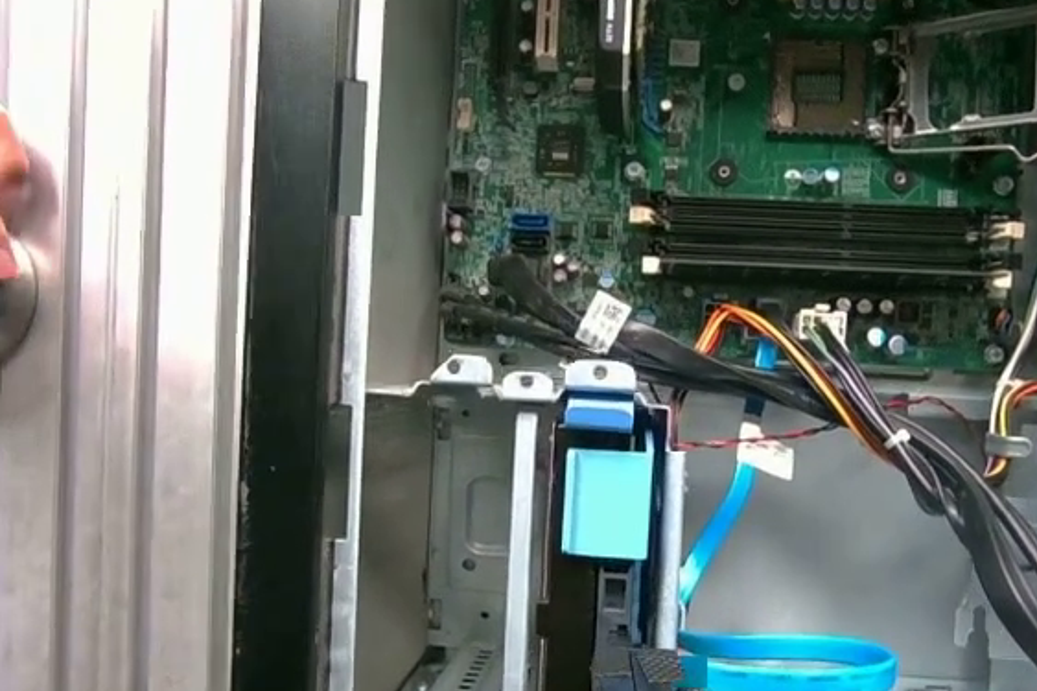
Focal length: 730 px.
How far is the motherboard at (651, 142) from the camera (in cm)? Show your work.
Physical size: about 24.3 cm
Endpoints: (452, 129), (1018, 167)
Size in the image = sqrt((1018 - 452)^2 + (167 - 129)^2) = 567 px
Distance from the camera = focal length * physical size / size in the image = 730 * 24.3 / 567 = 31.3 cm
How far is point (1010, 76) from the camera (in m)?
0.300
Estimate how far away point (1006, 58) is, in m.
0.301
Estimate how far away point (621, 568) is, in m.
0.183
